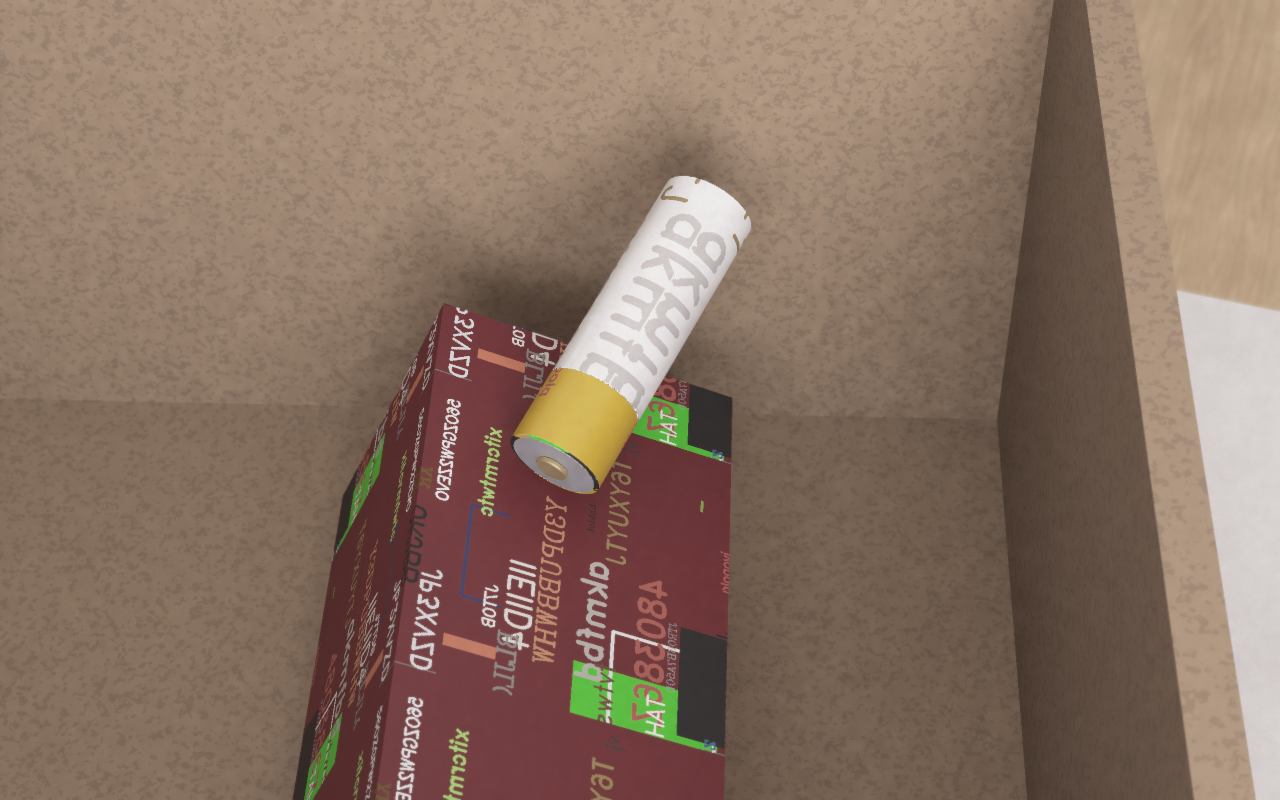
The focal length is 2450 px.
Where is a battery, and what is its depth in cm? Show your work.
Location: (631, 335)
Opposite edges: (545, 478), (719, 188)
Apparent span = √((719 − 545)² + (478 − 188)²) = 338 px
Actual span ≈ 7.3 cm
Distance from the camera = focal length × actual span / apparent span = 2450 × 7.3 / 338 = 52.9 cm
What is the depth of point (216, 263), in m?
0.608
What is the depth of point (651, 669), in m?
0.494
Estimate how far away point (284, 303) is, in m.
0.617
